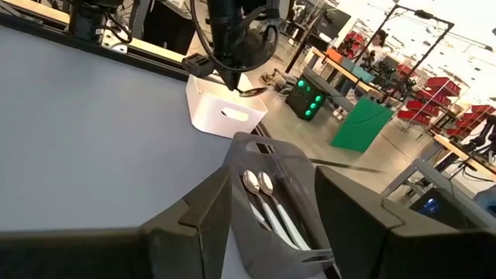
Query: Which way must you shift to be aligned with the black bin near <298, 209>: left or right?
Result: Right.
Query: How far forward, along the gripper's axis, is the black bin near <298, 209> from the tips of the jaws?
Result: About 25.6 centimeters.
